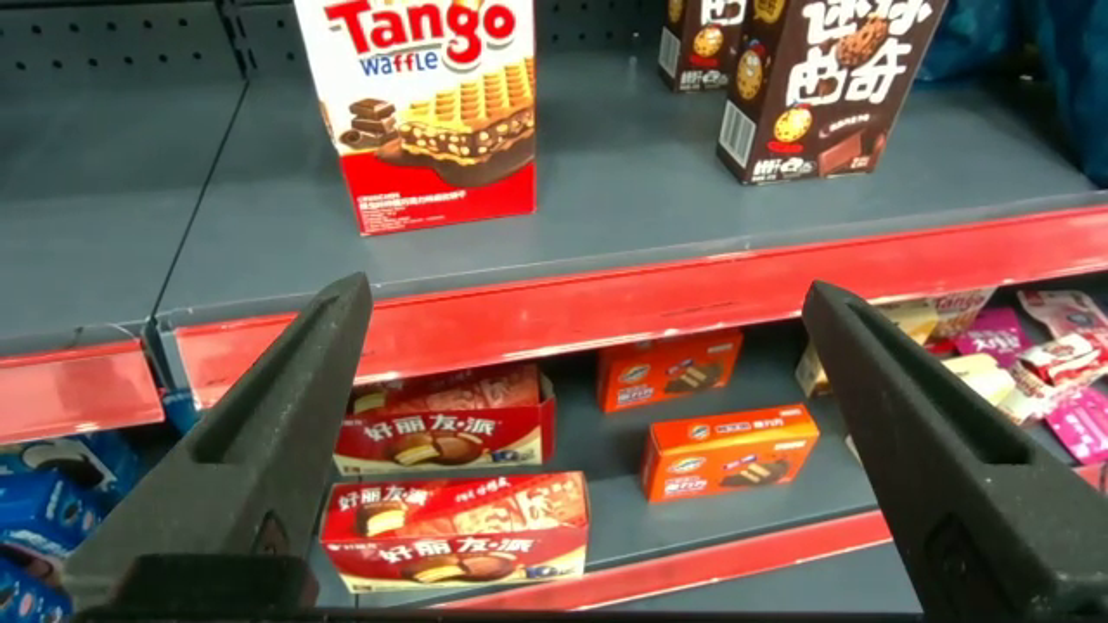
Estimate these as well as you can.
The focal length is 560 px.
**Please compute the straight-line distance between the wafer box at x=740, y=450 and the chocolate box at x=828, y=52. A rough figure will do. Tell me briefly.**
Looks like 16 in.

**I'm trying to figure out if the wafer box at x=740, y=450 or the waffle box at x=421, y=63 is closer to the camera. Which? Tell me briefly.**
That would be the waffle box.

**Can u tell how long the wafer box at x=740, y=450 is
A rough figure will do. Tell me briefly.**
7 in end to end.

